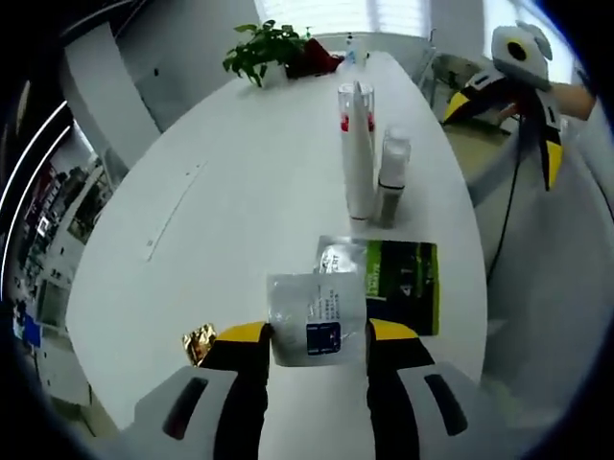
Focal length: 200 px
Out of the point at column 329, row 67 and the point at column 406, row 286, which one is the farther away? point at column 329, row 67
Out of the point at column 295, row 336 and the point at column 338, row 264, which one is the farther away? point at column 338, row 264
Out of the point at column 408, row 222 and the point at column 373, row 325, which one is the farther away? point at column 408, row 222
